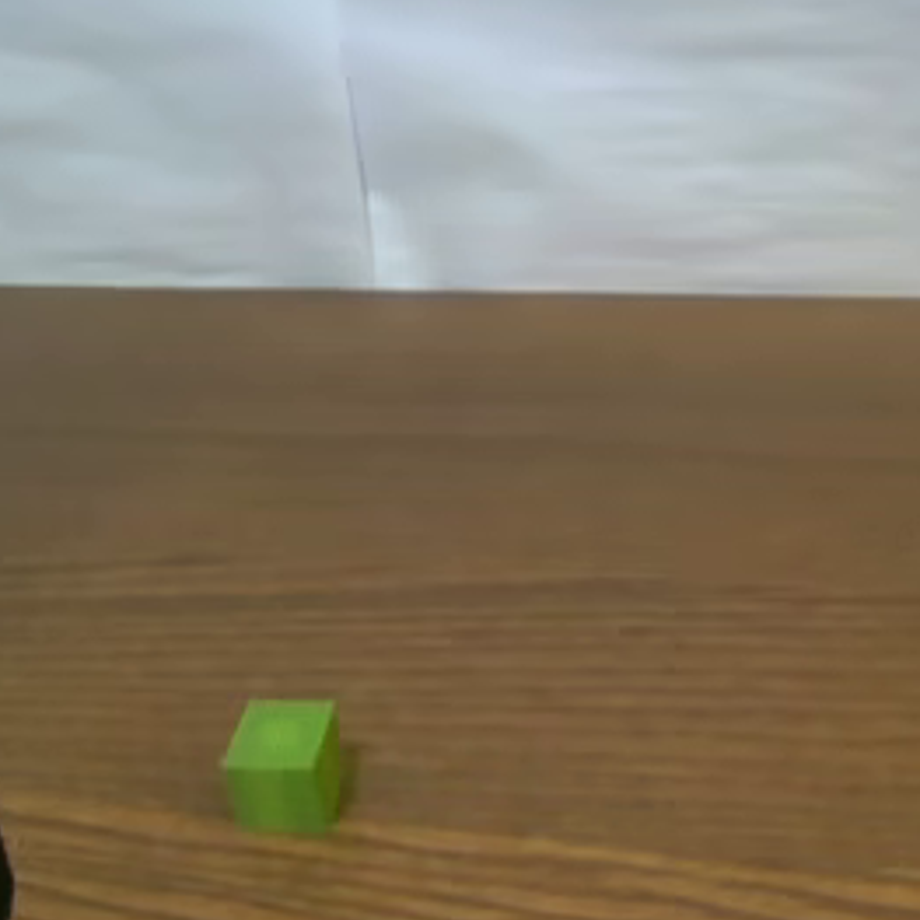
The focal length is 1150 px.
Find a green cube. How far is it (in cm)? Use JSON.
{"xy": [288, 757], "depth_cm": 32.3}
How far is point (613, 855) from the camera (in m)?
0.317
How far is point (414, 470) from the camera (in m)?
0.501
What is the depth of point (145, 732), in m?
0.369
